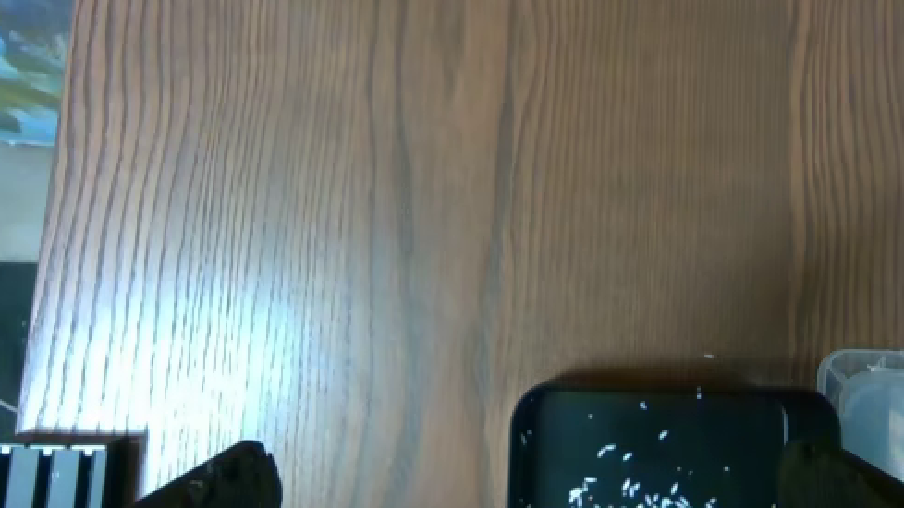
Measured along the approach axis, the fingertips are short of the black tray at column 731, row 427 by 0.22 m.
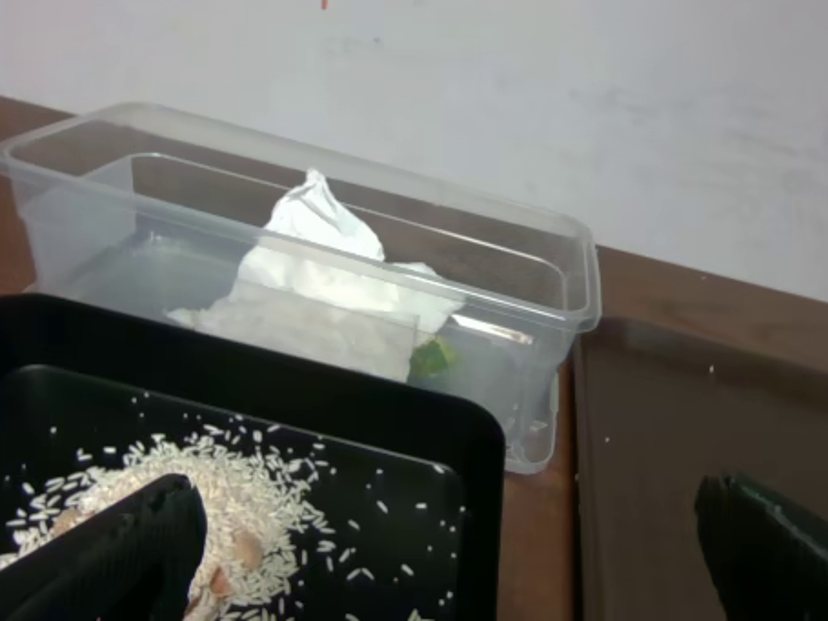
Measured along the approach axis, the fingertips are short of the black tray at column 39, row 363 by 0.20 m.
